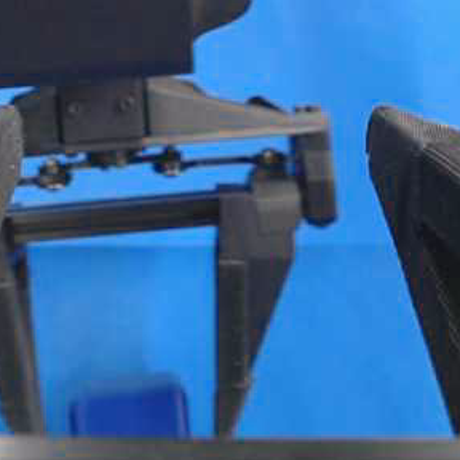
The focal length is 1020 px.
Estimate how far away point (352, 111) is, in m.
0.50
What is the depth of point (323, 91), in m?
0.51
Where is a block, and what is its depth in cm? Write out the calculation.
Pixel: (130, 416)
Edges: (69, 407), (187, 407)
Size in pixels = 187 - 69 = 118 px
Physical size: about 4.1 cm
Depth = focal length * physical size / size in pixels = 1020 * 4.1 / 118 = 35.4 cm
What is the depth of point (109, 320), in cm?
42.2
